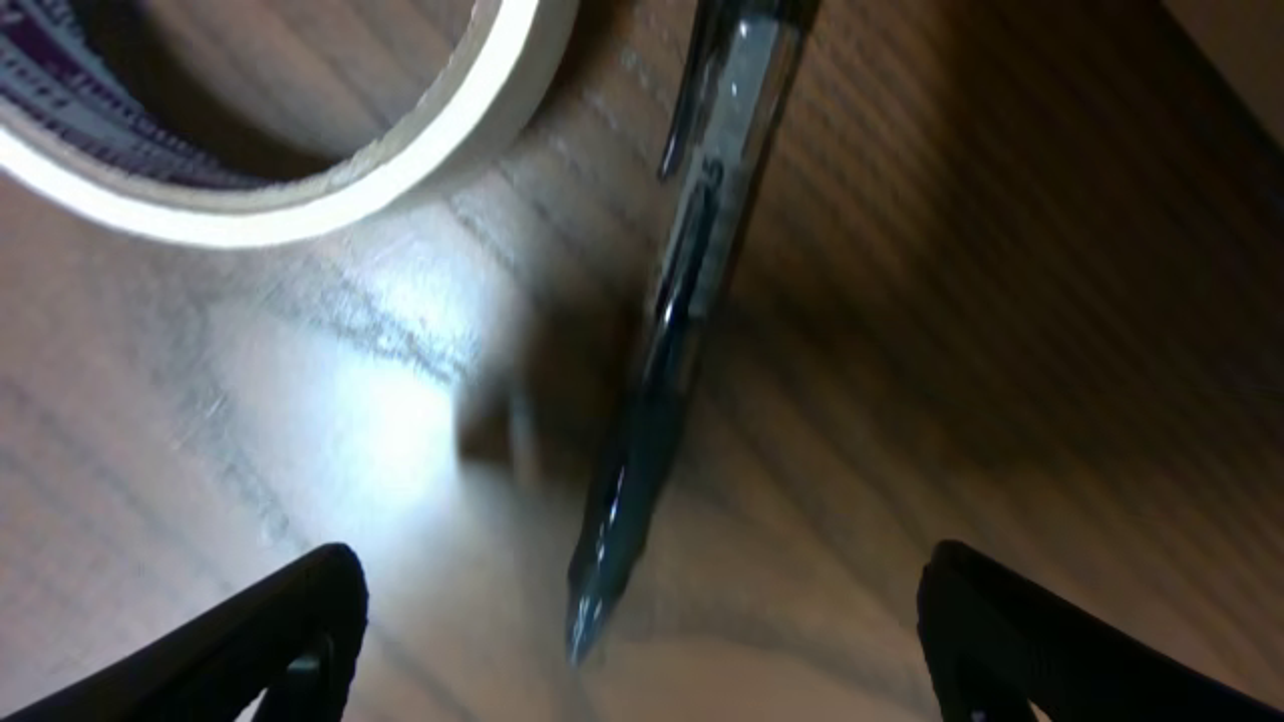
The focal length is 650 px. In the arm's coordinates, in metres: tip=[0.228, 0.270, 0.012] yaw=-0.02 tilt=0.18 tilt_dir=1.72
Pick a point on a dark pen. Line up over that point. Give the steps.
Dark pen: pixel (673, 329)
Where the gripper would land: (640, 516)
Gap right in the image ≈ 0.005 m
Gap up in the image ≈ 0.035 m
Image right, in the arm's axes = (cos(yaw), sin(yaw)) = (cos(-0.02), sin(-0.02)) = (1.000, -0.020)
Image up, in the arm's axes = (-sin(yaw), cos(yaw)) = (0.020, 1.000)
Move = gap right * image right + gap up * image up = 0.005 * (1.000, -0.020) + 0.035 * (0.020, 1.000) = (0.006, 0.035) m
Goal = tip + move = (0.228, 0.270) + (0.006, 0.035) = (0.234, 0.305) m
Length of the move = sqrt(0.006^2 + 0.035^2) = 0.036 m
Lined up already (within 0.02 m)? 0.036 >= 0.02, so no
